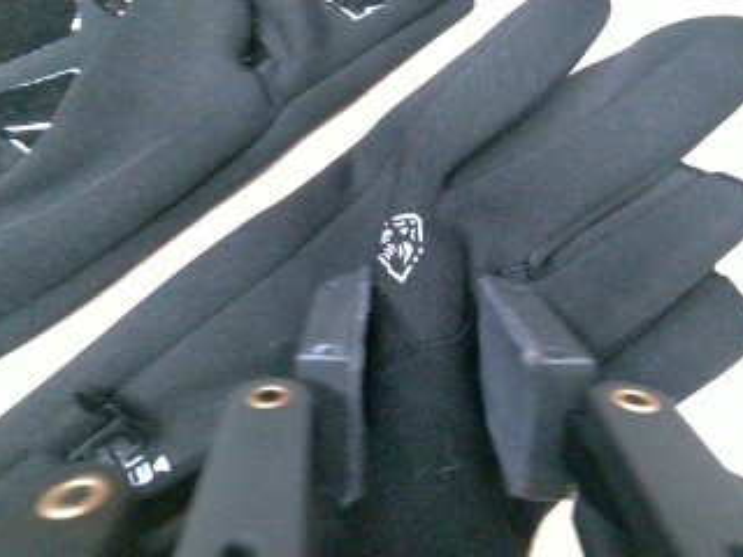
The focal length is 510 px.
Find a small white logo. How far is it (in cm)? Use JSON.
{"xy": [400, 240], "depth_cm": 9.9}
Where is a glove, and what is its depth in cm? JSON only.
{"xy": [154, 103], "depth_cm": 10.5}
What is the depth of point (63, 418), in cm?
9.1
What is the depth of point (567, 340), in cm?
7.0
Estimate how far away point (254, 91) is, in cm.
10.7
